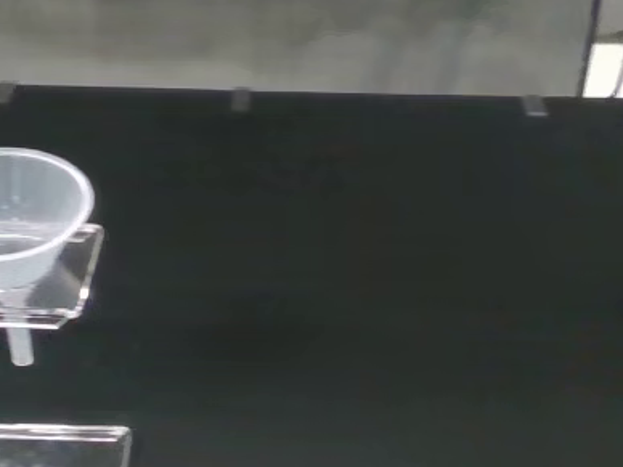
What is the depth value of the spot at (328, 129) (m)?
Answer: 0.97
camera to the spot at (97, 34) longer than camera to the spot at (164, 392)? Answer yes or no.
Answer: Yes
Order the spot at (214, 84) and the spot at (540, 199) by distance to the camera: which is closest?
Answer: spot at (540, 199)
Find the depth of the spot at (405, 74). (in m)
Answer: 1.41
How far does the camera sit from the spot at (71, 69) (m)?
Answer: 1.38
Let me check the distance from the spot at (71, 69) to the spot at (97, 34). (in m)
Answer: 0.07
